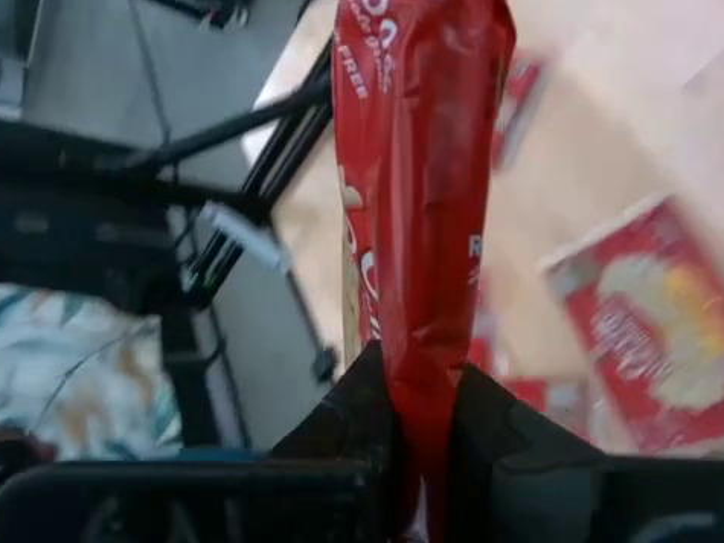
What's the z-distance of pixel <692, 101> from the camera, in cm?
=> 36
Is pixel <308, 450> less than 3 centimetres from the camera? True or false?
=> False
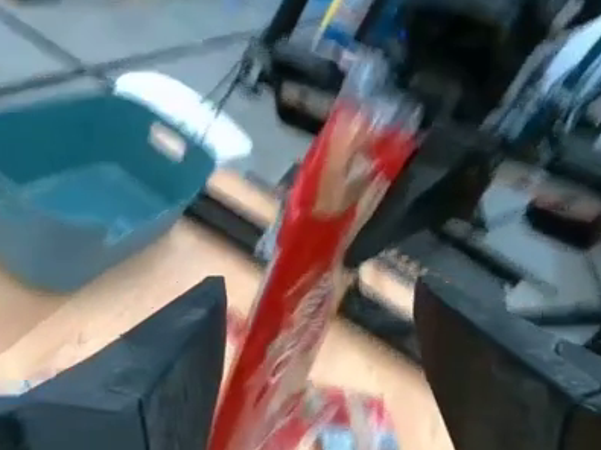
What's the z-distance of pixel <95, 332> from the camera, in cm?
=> 49
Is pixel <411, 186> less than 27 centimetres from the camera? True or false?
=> True
